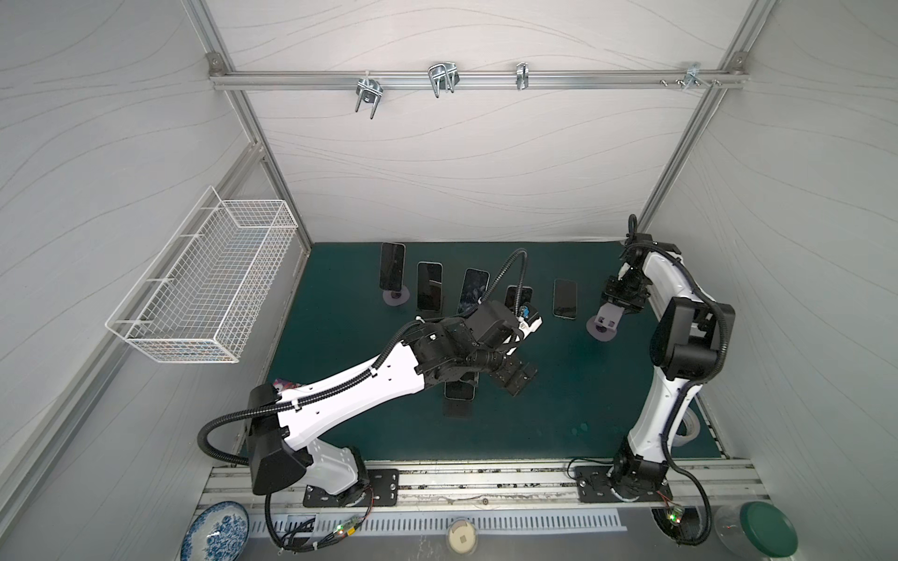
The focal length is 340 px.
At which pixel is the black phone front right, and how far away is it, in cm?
(565, 306), 106.5 cm
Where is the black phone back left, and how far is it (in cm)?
(391, 279), 102.3 cm
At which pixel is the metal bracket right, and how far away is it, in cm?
(694, 75), 78.5 cm
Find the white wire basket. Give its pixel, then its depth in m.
(198, 305), 0.687 m
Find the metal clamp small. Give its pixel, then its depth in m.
(522, 77), 0.806 m
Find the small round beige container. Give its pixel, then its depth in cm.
(462, 534), 61.1 cm
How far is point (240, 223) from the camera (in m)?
0.818
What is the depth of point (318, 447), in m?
0.528
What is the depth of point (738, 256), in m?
0.821
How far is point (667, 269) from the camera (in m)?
0.661
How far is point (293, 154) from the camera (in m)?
0.991
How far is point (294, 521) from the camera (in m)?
0.738
